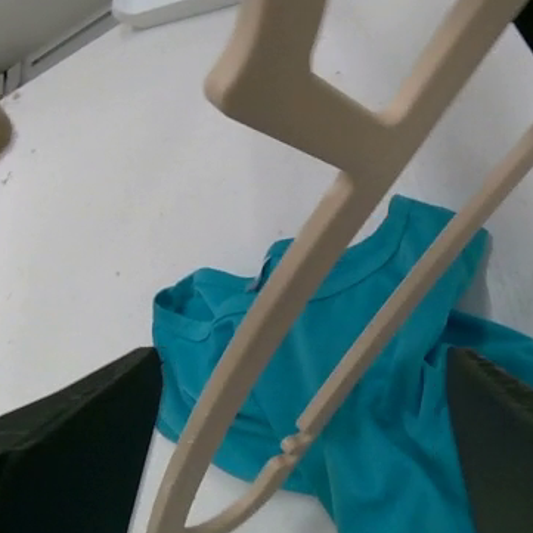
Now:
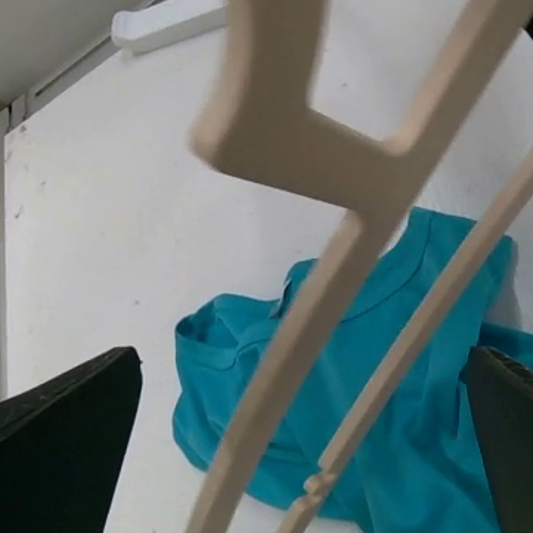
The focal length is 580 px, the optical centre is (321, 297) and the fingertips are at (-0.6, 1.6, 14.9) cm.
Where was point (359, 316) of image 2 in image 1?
[333, 296]
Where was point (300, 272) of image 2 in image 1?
[279, 249]
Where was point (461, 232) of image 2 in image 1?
[440, 222]
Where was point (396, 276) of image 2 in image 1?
[373, 260]
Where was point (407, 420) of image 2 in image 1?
[373, 397]
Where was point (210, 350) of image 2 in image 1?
[187, 322]
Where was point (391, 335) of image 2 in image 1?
[366, 317]
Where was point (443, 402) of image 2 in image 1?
[408, 382]
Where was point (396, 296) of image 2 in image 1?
[372, 278]
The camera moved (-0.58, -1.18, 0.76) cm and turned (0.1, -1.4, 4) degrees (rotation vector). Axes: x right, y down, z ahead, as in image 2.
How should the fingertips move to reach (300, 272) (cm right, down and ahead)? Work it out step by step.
In image 1: (279, 249)
Lens distortion: small
Corrected for the turn = (279, 249) rotated by (-0.1, 1.4, -4) degrees = (290, 253)
Disparity in y = 253 − 272 = -19 px
Pixels from centre = 253 − 297 = -44 px
Depth = (focal length × move down − pixels from centre × move ahead) / disparity = (580 × (-1.18) − (-44) × 0.76) / (-19) = (-684.4 − (-33.44)) / (-19) = -650.96 / (-19) = 34.3 cm
Right of the camera = (x − centre x) × depth / focal length = (300 − 321) × 34.3 / 580 = -1.2 cm
Down from the camera = (y − centre y) × depth / focal length = (272 − 297) × 34.3 / 580 = -1.5 cm
Offset = (right, down, depth) − fingertips = (-1.2, -1.5, 34.3) − (-0.6, 1.6, 14.9) = (-0.6, -3.1, 19.4) cm
Would closing now pinch that exact spot? no
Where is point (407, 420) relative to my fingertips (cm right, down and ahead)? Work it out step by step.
In image 1: (373, 397)
Lens distortion: small
Corrected for the turn = (373, 397) rotated by (-0.1, 1.4, -4) degrees = (394, 394)
Disparity in y = 394 − 420 = -26 px
Pixels from centre = 394 − 297 = 97 px
Depth = (focal length × move down − pixels from centre × move ahead) / disparity = (580 × (-1.18) − 97 × 0.76) / (-26) = (-684.4 − 73.72) / (-26) = -758.12 / (-26) = 29.2 cm
Right of the camera = (x − centre x) × depth / focal length = (407 − 321) × 29.2 / 580 = 4.3 cm
Down from the camera = (y − centre y) × depth / focal length = (420 − 297) × 29.2 / 580 = 6.2 cm
Offset = (right, down, depth) − fingertips = (4.3, 6.2, 29.2) − (-0.6, 1.6, 14.9) = (4.9, 4.6, 14.3) cm
Would closing now pinch that exact spot? no
